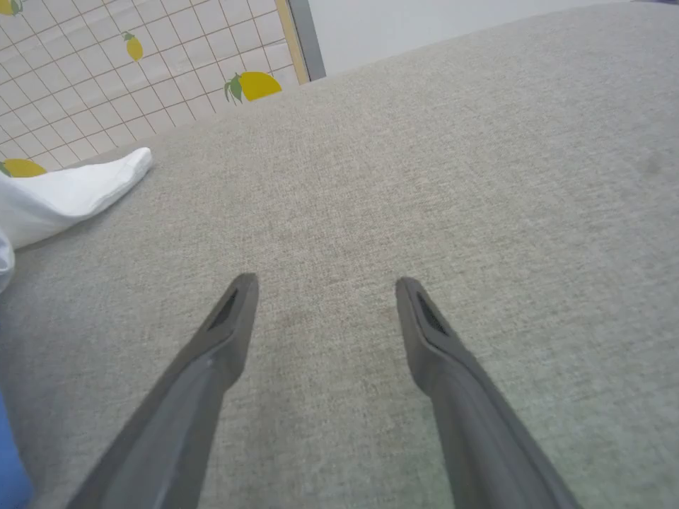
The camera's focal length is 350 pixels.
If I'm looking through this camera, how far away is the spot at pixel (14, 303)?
Its depth is about 0.15m.
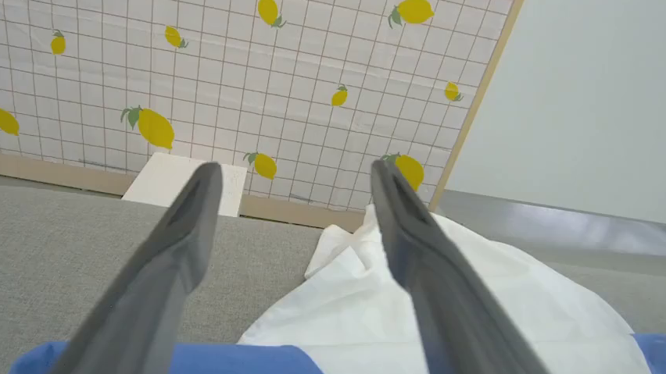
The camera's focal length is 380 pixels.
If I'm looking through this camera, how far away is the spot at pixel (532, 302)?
Its depth is about 0.34m.
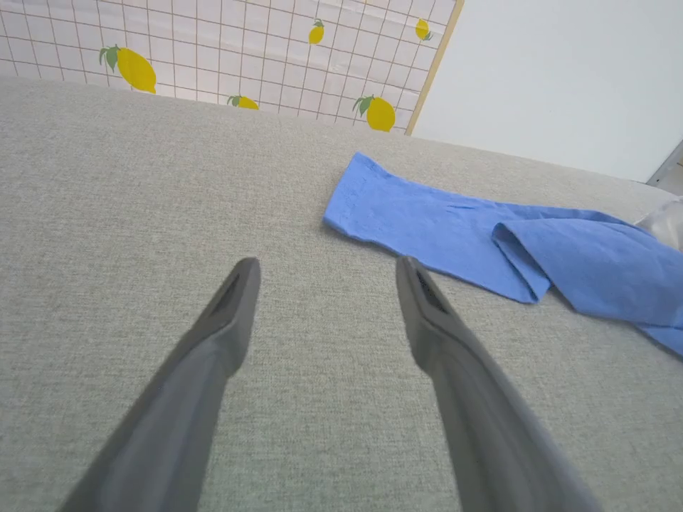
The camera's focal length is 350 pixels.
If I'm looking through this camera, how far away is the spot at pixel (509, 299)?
Its depth is about 0.23m.
